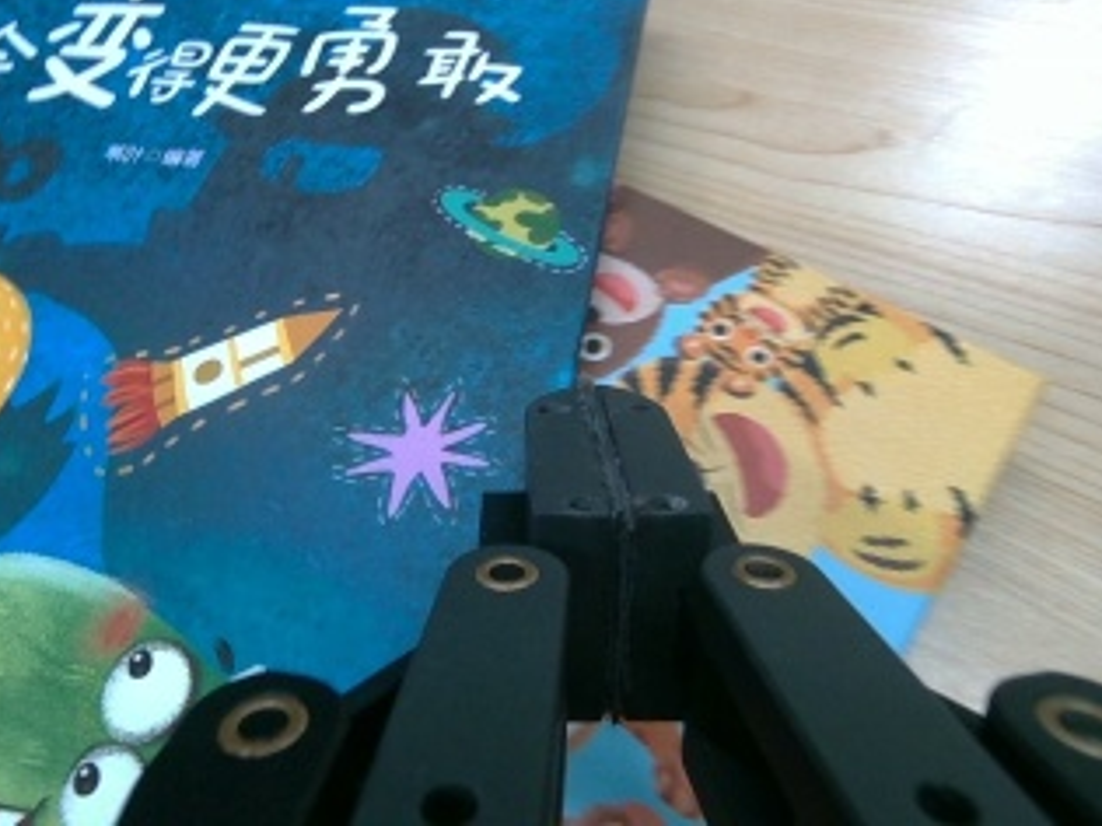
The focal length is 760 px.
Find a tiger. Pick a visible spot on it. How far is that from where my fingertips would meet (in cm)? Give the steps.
Where the fingertips would meet: at (586, 449), depth ~ 11.2 cm
Tiger: at (816, 428), depth ~ 12.1 cm
Ahead = object depth - fingertip depth = 12.1 - 11.2 = 0.9 cm
Right of the fingertips ~ 3.7 cm
Down from the fingertips ~ -0.3 cm
Distance = sqrt(ahead**2 + right**2 + down**2) = sqrt(0.9**2 + 3.7**2 + (-0.3)**2) = 3.8 cm
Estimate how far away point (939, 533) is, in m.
0.11
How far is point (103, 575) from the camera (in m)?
0.10
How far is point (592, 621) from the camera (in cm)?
7.6
